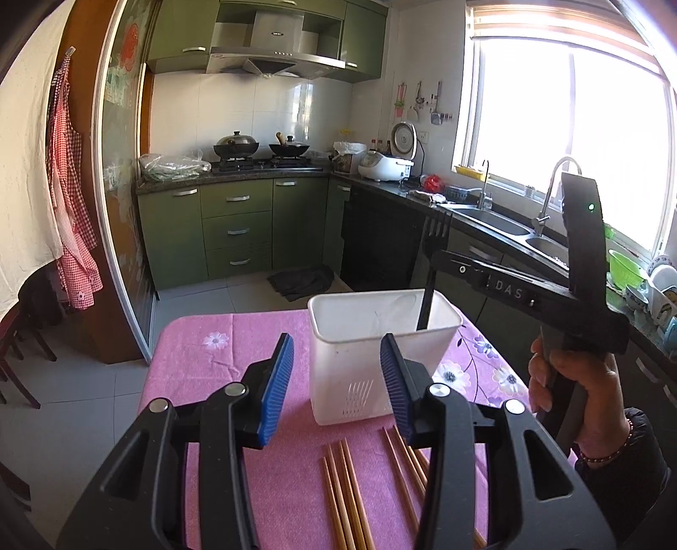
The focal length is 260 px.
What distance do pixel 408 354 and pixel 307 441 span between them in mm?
159

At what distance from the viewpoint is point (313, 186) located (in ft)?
5.508

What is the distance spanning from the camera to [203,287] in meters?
1.704

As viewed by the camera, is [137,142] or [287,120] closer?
[137,142]

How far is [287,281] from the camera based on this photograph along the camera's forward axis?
6.127ft

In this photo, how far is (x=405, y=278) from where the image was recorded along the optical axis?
4.064ft

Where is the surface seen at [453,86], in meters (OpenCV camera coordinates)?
(0.762, -1.237, 1.223)

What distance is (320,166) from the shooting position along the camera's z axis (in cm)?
184.8

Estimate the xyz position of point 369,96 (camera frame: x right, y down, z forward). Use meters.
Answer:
(0.284, -1.542, 1.818)

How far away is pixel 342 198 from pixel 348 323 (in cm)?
145.0

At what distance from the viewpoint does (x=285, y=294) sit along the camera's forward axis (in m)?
1.756

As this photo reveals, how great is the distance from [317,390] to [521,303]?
197 millimetres

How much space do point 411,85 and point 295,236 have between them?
1447 millimetres

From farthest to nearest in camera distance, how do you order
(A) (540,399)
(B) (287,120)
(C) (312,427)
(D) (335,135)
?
(D) (335,135)
(B) (287,120)
(C) (312,427)
(A) (540,399)

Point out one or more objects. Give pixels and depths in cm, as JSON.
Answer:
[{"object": "white holder", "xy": [381, 322], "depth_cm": 27.1}, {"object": "chopsticks", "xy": [343, 487], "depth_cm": 20.9}]

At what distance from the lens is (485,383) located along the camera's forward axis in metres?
0.344

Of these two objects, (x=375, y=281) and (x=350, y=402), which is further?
(x=375, y=281)

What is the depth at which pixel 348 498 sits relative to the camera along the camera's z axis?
0.197 m
